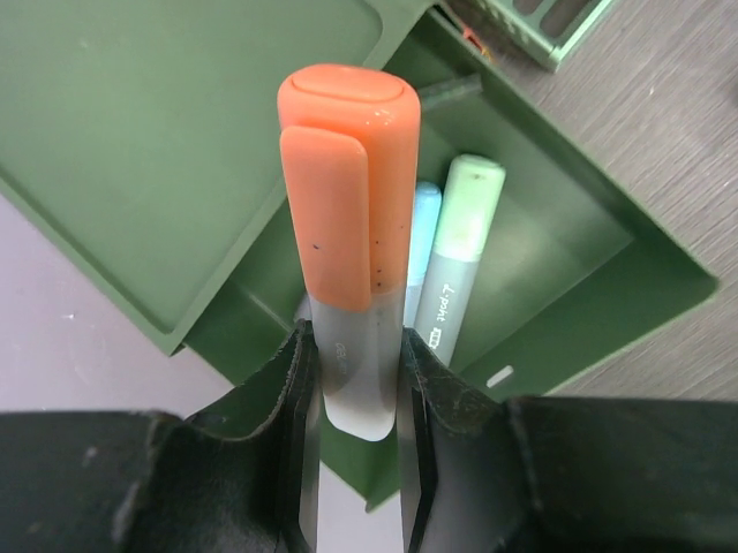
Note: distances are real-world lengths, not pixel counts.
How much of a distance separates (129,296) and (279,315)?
0.086 m

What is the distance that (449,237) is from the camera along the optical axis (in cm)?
20.6

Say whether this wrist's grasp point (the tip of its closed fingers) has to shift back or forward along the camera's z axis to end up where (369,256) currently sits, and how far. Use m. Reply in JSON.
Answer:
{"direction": "back", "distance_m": 0.064}

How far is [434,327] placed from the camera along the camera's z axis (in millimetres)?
229

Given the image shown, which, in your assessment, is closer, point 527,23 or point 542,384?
point 542,384

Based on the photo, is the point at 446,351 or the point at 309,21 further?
the point at 446,351

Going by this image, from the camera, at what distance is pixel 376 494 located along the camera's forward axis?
0.742 ft

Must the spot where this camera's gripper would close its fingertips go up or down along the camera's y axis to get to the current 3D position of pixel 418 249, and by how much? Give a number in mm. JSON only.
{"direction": "up", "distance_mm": 32}

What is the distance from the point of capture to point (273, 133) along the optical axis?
157 mm

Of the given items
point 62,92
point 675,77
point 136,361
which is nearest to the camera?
point 62,92

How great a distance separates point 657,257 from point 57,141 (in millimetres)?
252

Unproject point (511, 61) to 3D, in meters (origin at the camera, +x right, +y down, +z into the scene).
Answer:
(0.100, -0.153, 0.316)

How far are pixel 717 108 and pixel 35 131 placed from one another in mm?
382

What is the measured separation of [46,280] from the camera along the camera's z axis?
33.5cm

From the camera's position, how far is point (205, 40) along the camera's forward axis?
0.153 m

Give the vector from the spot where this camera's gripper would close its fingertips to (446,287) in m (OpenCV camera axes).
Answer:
(0.040, -0.014, 0.067)

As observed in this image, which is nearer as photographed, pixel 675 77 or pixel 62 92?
pixel 62 92

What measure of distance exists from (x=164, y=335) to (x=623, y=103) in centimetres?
31.7

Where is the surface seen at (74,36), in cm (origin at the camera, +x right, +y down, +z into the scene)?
(-11.3, -9.3, 17.1)

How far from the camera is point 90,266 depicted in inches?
8.21

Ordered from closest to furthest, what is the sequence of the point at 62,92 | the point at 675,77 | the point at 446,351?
the point at 62,92, the point at 446,351, the point at 675,77

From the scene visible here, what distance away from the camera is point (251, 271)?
264 millimetres

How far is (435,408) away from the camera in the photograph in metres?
0.077

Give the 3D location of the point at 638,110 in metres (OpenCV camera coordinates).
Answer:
(0.180, -0.113, 0.300)

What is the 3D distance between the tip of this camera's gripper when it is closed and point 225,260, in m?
0.069

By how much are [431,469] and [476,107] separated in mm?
166

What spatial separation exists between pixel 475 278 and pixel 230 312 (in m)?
0.135
